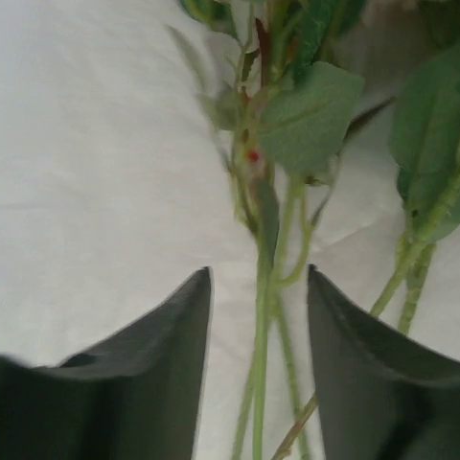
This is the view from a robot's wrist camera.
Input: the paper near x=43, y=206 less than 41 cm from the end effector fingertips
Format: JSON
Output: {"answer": true}
